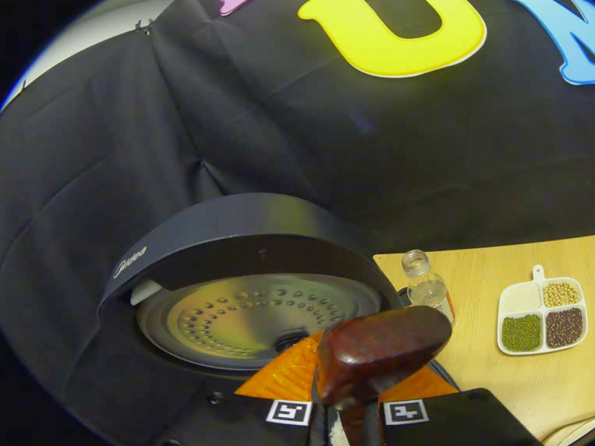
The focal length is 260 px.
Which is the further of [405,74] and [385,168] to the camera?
[385,168]

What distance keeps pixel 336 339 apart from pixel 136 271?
100 mm

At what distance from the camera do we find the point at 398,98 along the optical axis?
1.518 ft

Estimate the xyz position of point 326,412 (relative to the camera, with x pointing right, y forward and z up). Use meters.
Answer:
(0.006, 0.064, -0.076)

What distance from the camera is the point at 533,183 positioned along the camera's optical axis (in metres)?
0.380

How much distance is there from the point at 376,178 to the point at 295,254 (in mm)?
561

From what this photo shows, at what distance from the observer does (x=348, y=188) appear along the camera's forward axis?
67.5 centimetres

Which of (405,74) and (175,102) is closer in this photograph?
(405,74)

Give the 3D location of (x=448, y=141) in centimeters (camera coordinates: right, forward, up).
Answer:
(32.6, 46.0, 21.3)

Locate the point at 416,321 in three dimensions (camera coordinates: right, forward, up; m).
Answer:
(0.031, 0.058, -0.031)

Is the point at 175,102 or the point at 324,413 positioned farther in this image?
the point at 175,102

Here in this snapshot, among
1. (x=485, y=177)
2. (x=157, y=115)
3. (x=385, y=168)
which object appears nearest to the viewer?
(x=485, y=177)

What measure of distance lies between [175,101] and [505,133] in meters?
1.074

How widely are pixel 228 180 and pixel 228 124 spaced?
0.761ft

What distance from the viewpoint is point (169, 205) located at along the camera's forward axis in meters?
0.738

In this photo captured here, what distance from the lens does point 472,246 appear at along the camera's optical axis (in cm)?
56.1

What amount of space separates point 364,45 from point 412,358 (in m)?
0.587

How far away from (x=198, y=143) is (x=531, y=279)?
1.109 m

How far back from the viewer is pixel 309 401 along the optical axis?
69 mm

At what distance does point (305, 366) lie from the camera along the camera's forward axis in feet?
0.317

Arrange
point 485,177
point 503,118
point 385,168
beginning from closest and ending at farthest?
point 503,118 < point 485,177 < point 385,168

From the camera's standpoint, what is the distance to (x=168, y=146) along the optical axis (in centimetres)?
75.2

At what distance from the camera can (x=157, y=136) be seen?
2.395 ft
